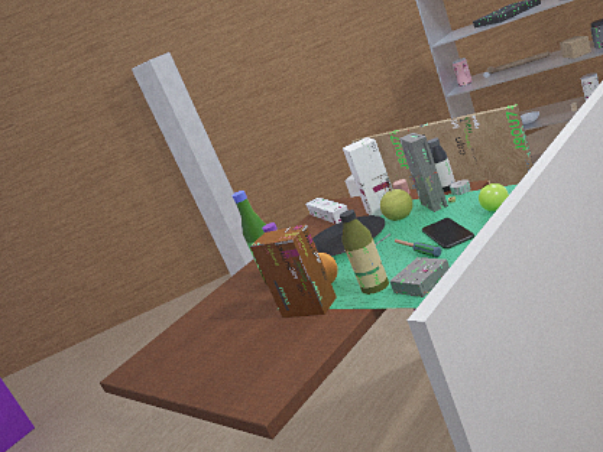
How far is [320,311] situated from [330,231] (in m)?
0.41

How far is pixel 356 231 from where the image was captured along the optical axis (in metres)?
1.11

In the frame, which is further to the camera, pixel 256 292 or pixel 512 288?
pixel 256 292

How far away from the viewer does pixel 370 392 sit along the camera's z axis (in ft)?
7.15

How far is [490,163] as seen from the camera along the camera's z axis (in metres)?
1.71

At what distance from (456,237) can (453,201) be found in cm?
22.5

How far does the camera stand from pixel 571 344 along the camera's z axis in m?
0.83

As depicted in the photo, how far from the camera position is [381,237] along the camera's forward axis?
1395 mm

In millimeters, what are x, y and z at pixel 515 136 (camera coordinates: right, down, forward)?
(591, -246, 1628)

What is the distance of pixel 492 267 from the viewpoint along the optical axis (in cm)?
66.5

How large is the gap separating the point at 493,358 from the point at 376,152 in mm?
894

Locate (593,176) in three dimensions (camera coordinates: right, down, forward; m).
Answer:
(0.463, -0.077, 0.934)

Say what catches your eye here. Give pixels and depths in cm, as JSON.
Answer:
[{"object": "box", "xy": [294, 272], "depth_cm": 112.8}, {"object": "bottle", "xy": [363, 254], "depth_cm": 112.0}]

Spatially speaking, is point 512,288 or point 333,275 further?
point 333,275

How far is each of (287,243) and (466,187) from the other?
567mm

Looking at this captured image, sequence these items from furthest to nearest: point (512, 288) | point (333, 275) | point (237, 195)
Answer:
point (237, 195) → point (333, 275) → point (512, 288)

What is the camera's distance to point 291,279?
3.741ft

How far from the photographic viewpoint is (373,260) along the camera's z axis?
3.706 feet
